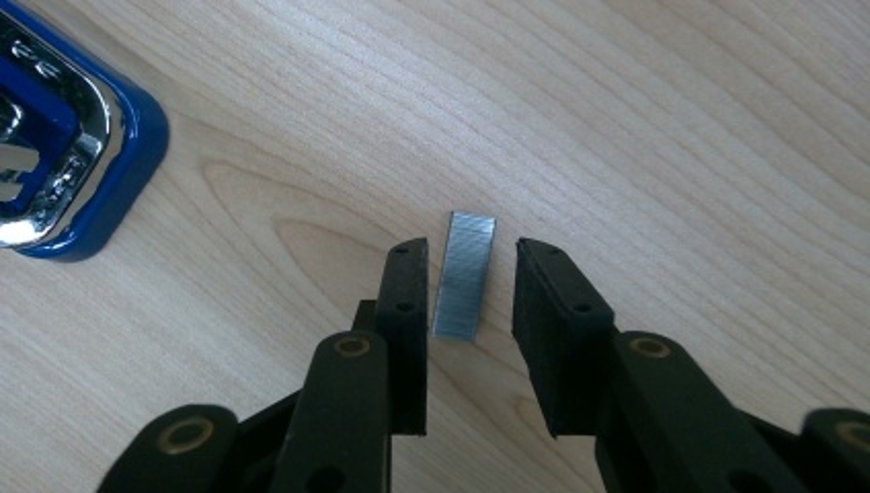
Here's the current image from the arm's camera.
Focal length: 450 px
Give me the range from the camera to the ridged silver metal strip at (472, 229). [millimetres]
123 millimetres

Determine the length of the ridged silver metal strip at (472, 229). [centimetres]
3.5 centimetres

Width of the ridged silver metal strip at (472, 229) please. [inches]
0.5 inches

